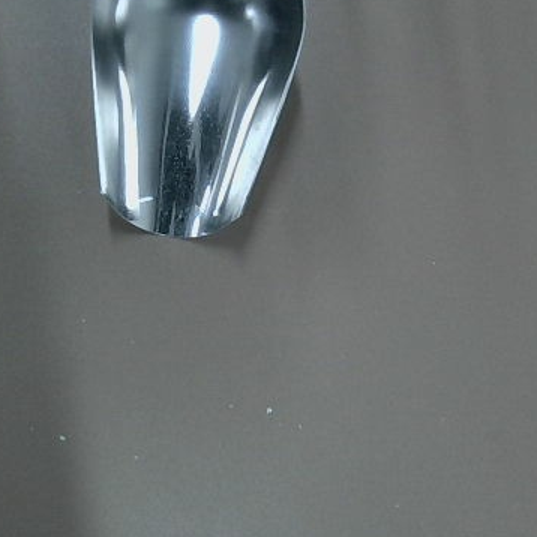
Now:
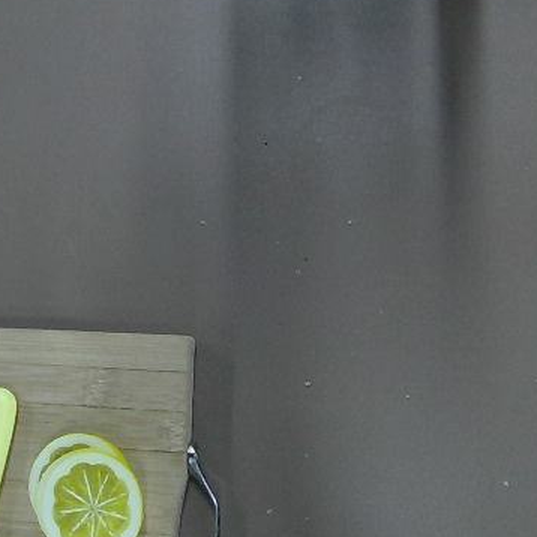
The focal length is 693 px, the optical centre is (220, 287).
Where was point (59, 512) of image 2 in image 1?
out of view
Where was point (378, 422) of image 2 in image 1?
out of view
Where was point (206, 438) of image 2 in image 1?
out of view
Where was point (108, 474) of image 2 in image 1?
out of view
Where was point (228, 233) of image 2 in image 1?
out of view
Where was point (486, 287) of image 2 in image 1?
[18, 226]
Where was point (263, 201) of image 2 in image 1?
out of view
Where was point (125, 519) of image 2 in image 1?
out of view
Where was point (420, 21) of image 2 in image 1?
out of view
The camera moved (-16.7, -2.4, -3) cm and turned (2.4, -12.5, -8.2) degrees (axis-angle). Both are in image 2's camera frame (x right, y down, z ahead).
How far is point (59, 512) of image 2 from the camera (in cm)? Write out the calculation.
In image 1: out of view, so can't triangulate
Depth ~ 37.6 cm
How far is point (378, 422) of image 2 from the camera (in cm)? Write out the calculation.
In image 1: out of view, so can't triangulate
Depth ~ 38.8 cm
